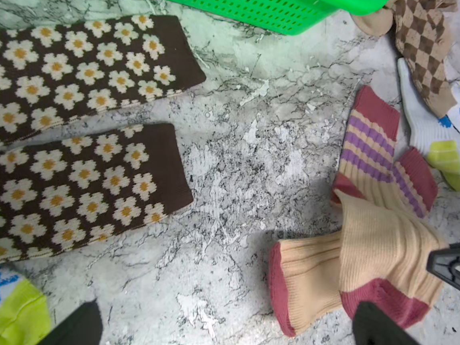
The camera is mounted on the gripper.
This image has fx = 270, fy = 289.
[request] Looking at the wrist feed, should the fingers be moved up or down to point at the flowered socks at column 46, row 84?
[a] down [b] up
[reply] b
[request] how much do we shift the wrist sideways to center the fingers on the flowered socks at column 46, row 84
[a] right: 13.1 cm [b] left: 13.1 cm
[reply] b
[request] Estimate how much forward motion is left before the fingertips draw level with the flowered socks at column 46, row 84.
[a] 8.0 cm [b] 14.0 cm [c] 2.6 cm [d] 4.6 cm
[reply] b
